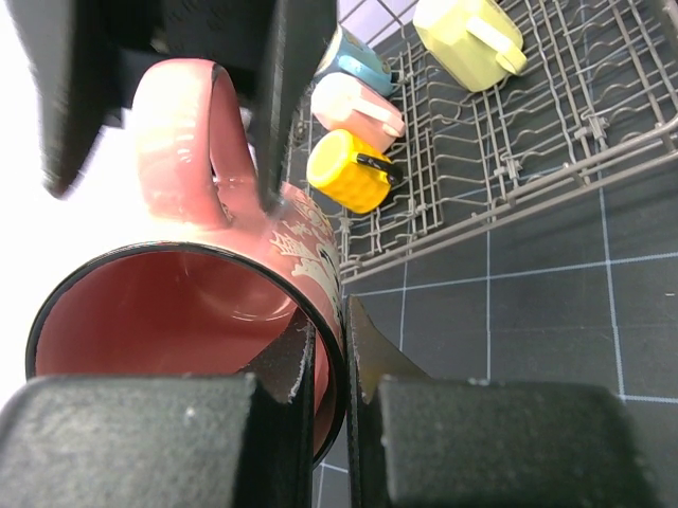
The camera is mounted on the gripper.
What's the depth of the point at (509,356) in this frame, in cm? The depth is 38.2 cm.
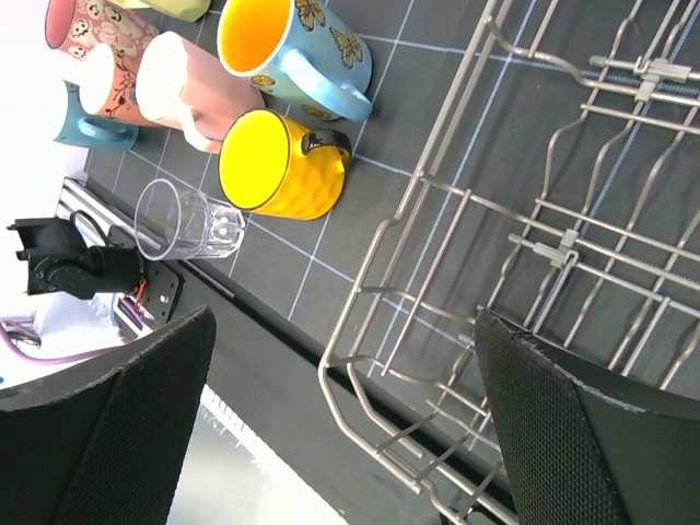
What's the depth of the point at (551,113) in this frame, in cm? The depth is 30.6 cm.
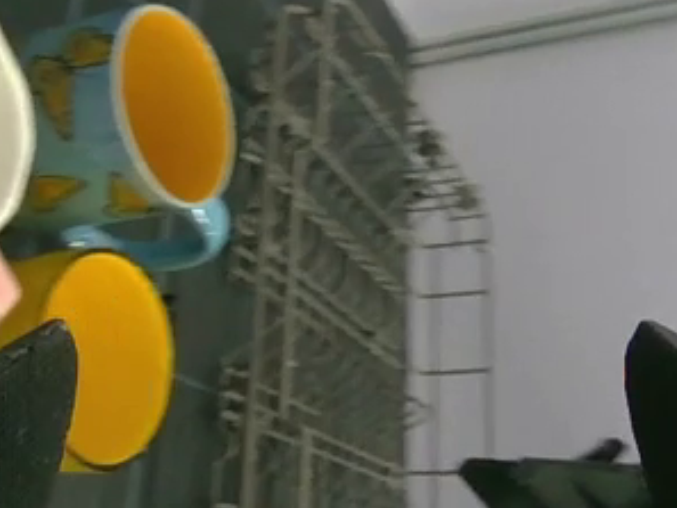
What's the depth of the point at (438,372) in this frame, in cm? The depth is 97.9 cm.
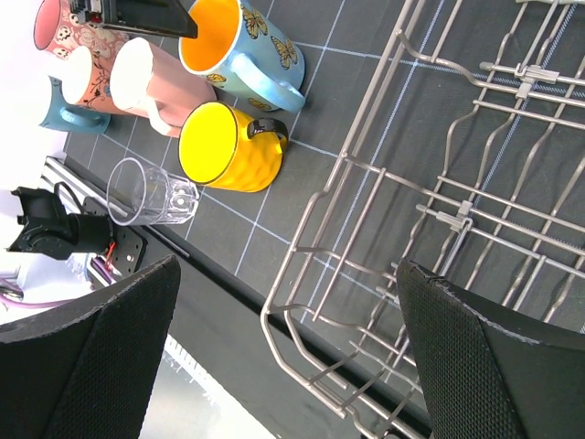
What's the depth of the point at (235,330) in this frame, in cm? The depth is 43.2 cm.
